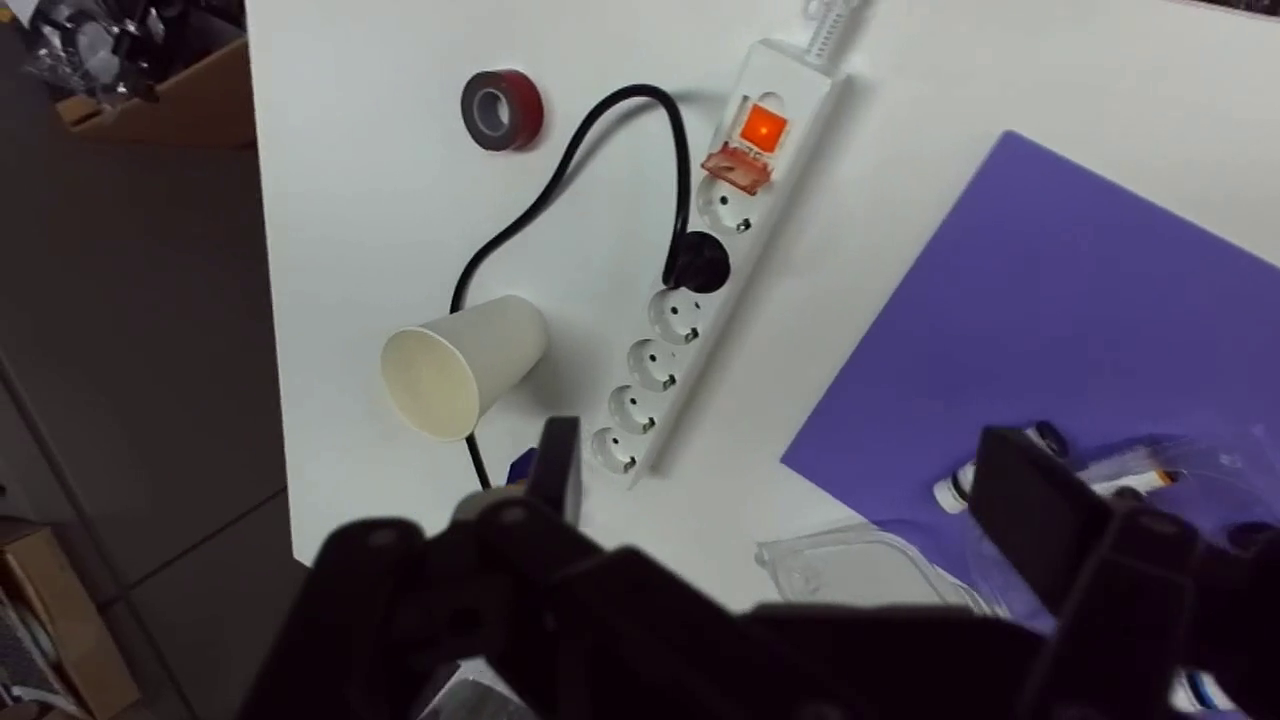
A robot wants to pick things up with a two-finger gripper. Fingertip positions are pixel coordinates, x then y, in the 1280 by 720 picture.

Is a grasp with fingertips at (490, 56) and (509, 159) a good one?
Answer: Yes

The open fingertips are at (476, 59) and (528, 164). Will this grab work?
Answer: Yes

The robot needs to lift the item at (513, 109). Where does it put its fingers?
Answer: [[494, 53], [519, 161]]

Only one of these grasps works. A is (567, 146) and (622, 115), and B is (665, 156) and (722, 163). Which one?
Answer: B

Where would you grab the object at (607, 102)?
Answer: [[650, 153], [731, 139]]

